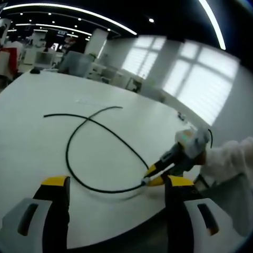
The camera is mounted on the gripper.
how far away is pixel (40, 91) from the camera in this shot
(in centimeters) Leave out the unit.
44

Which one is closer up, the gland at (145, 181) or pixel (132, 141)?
gland at (145, 181)

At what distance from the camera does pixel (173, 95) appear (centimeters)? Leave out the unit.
244

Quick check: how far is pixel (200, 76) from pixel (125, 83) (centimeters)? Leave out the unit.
224

